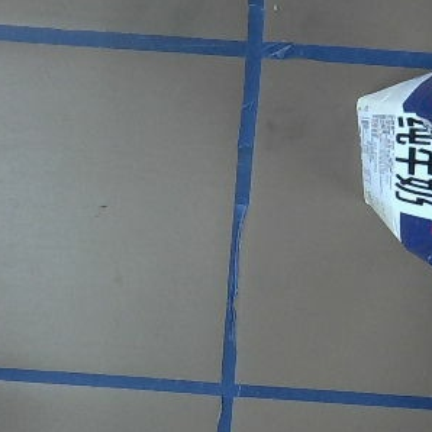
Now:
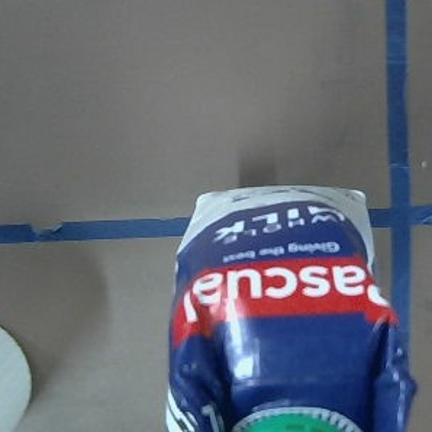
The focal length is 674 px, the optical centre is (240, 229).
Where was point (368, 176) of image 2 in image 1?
[231, 12]
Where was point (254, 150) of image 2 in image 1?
out of view
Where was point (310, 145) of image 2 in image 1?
out of view
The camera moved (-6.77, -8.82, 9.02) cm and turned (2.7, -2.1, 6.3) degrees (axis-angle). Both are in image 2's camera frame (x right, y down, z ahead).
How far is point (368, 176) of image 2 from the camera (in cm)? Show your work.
Match in image 1: (231, 12)
Lens distortion: small
Corrected for the turn = (231, 12) rotated by (-2.7, 2.1, -6.3) degrees = (234, 47)
Shift in x = 234 - 368 = -134 px
Pixels from centre = 234 - 240 = -6 px
Depth = (focal length * move right - pixels from centre * move ahead) / shift = (674 * (-6.77) - (-6) * 9.02) / (-134) = (-4562.98 - (-54.12)) / (-134) = -4508.86 / (-134) = 33.6 cm
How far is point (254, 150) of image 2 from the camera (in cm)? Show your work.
Match in image 1: out of view, so can't triangulate
Depth ≈ 33.6 cm
